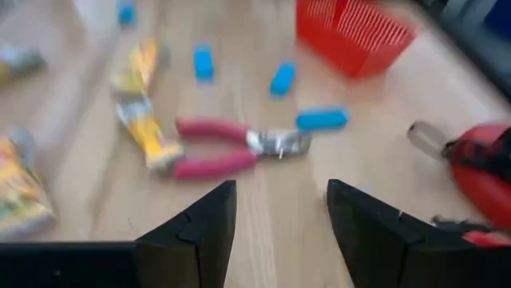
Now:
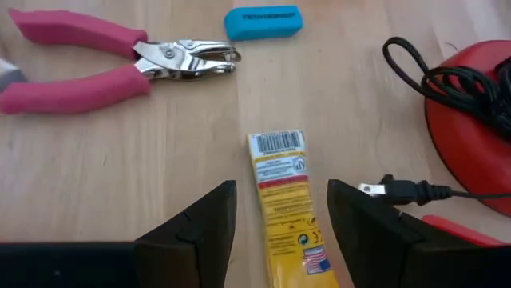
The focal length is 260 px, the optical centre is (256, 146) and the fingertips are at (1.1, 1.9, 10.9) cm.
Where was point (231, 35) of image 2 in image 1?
[301, 128]
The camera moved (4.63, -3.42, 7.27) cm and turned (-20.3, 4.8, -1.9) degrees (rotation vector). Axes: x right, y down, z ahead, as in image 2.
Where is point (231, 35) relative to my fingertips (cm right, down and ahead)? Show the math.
Match in image 1: (301, 128)
Lens distortion: small
Without the rotation = (301, 128) rotated by (20.3, -4.8, 1.9) degrees = (284, 31)
Disparity in x = 284 - 231 = 53 px
Pixels from centre = 284 - 256 = 28 px
Depth = (focal length * move right - pixels from centre * move ahead) / disparity = (260 * 4.63 - 28 * 7.27) / 53 = (1203.8 - 203.56) / 53 = 1000.24 / 53 = 18.9 cm
Right of the camera = (x - centre x) * depth / focal length = (231 - 256) * 18.9 / 260 = -1.8 cm
Down from the camera = (y - centre y) * depth / focal length = (35 - 146) * 18.9 / 260 = -8.1 cm
Offset = (right, down, depth) - fingertips = (-1.8, -8.1, 18.9) - (1.1, 1.9, 10.9) = (-2.9, -10.0, 8.0) cm
If I closed now, would that point be between the fingertips? no
